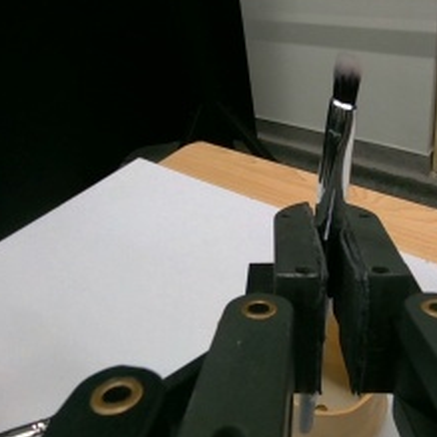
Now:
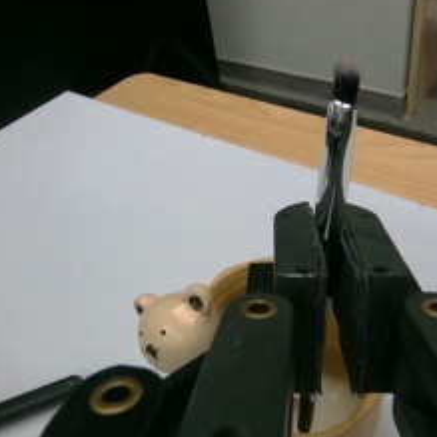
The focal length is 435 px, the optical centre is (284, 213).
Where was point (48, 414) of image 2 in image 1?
hidden
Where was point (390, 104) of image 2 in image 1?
[417, 162]
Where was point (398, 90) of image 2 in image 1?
[424, 149]
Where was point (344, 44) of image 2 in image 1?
[373, 107]
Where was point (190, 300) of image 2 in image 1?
hidden
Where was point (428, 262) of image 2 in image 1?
hidden
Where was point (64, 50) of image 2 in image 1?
[123, 113]
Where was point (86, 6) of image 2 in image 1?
[144, 75]
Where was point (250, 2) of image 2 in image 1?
[287, 69]
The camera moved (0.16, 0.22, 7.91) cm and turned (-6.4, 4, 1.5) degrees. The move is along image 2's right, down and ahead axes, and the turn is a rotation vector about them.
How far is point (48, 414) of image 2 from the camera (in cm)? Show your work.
Match in image 1: hidden, so can't triangulate
Depth ≈ 22.0 cm
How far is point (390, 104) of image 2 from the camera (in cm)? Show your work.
Match in image 1: (417, 162)
Lens distortion: small
Corrected for the turn = (417, 162) rotated by (6.4, -4, -1.5) degrees = (385, 110)
Parallax in y = 110 − 104 = 6 px, too small to triangulate
Depth ≈ 144.4 cm
